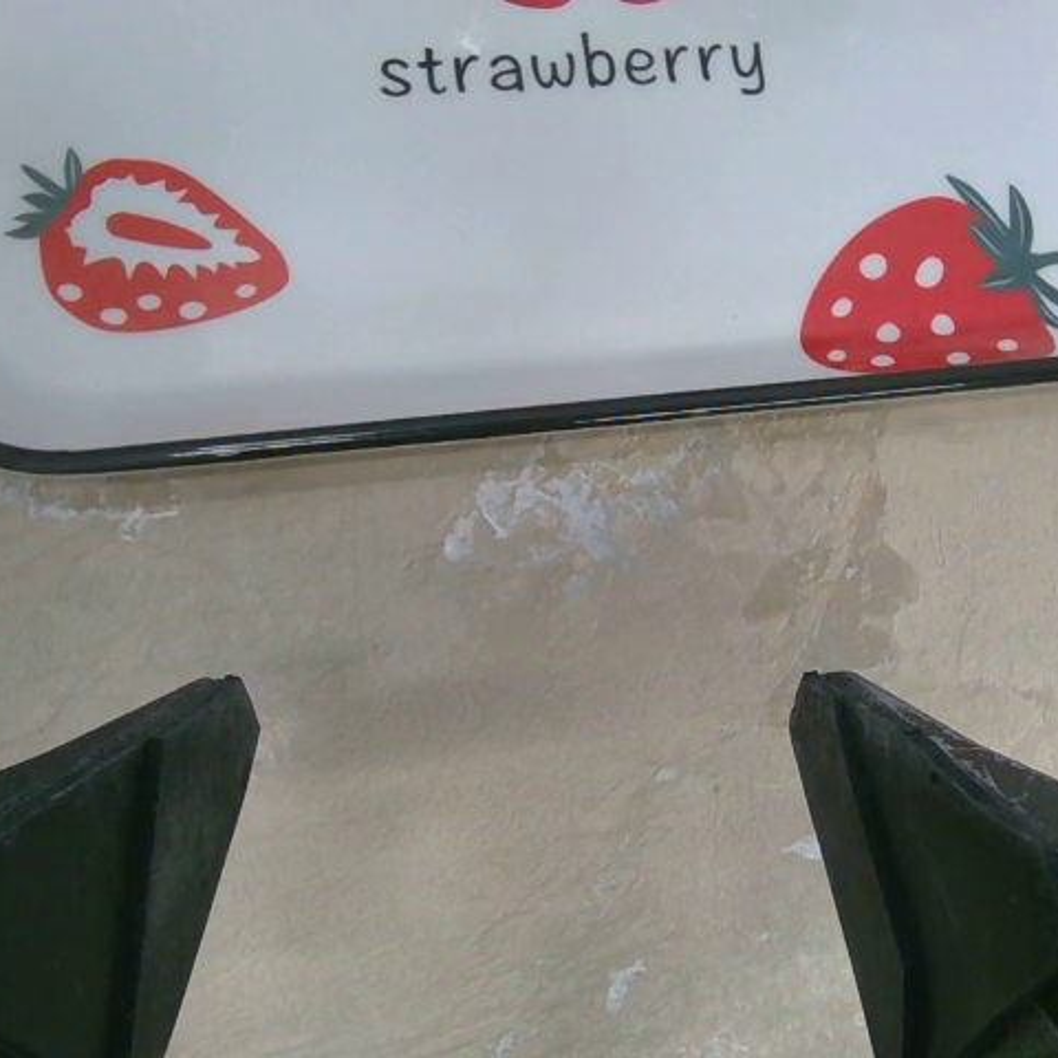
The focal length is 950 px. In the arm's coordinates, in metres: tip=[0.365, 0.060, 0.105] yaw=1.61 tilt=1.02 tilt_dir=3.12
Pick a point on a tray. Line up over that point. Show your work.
Tray: at (267, 225)
Where the gripper would land: (507, 706)
Offset right in the picture ≈ -0.063 m
Offset up in the picture ≈ 0.122 m
Picture right, in the arm's axes = (cos(yaw), sin(yaw)) = (cos(1.61), sin(1.61)) = (-0.039, 0.999)
Picture up, in the arm's axes = (-sin(yaw), cos(yaw)) = (-0.999, -0.039)
Move = offset right × picture right + offset up × picture up = -0.063 × (-0.039, 0.999) + 0.122 × (-0.999, -0.039) = (-0.119, -0.068) m
Target = tip + move = (0.365, 0.060) + (-0.119, -0.068) = (0.246, -0.008) m
Length of the move = √((-0.119)² + (-0.068)²) = 0.137 m
Lined up before moving (within 0.02 m)? 0.137 ≥ 0.02, so no
